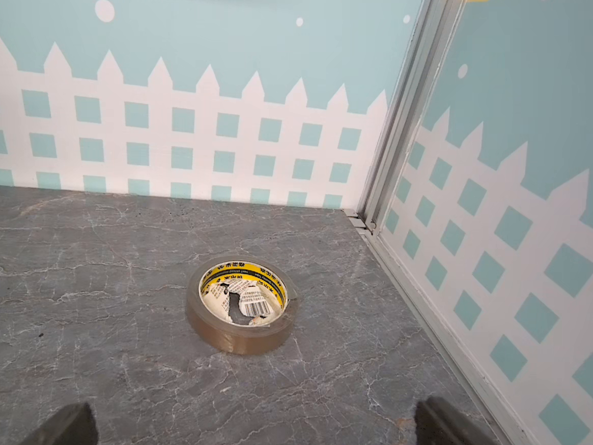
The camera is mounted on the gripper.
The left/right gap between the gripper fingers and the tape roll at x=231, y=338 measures 0.7 in left.
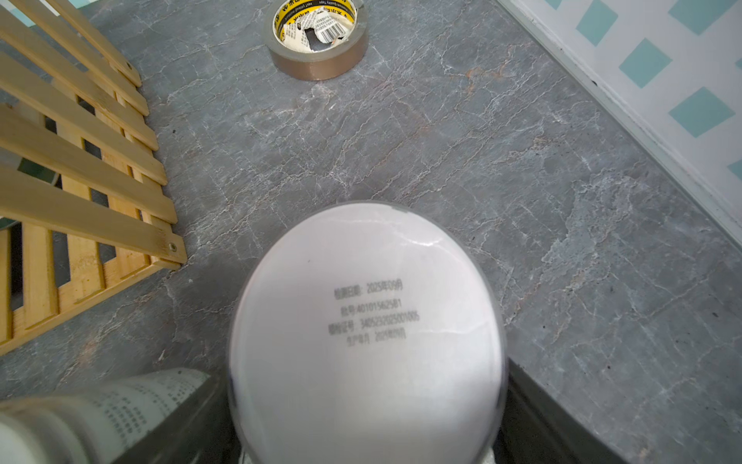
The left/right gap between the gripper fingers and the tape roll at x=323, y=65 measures 1.6 in left.
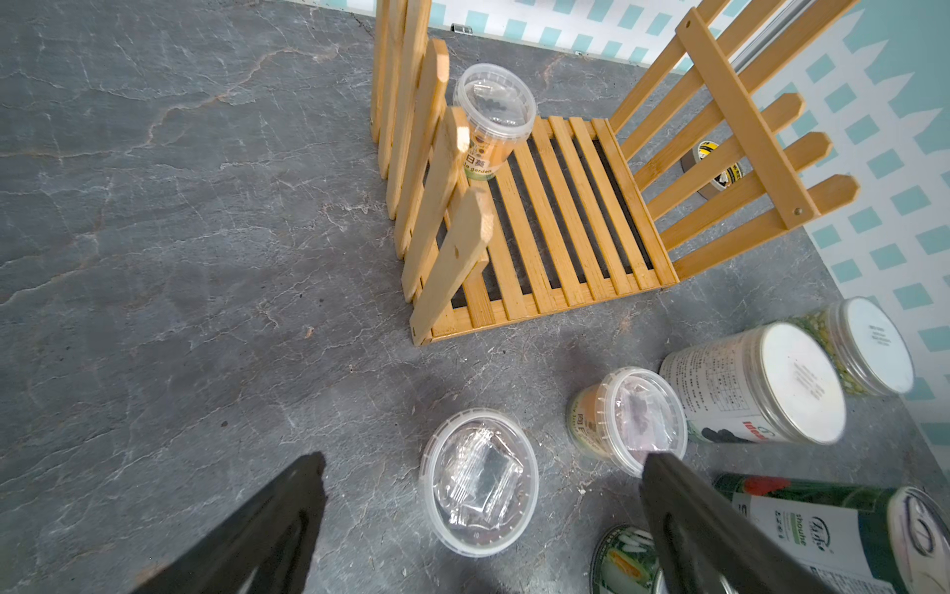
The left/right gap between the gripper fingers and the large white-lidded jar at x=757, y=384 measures 8.0 in right.
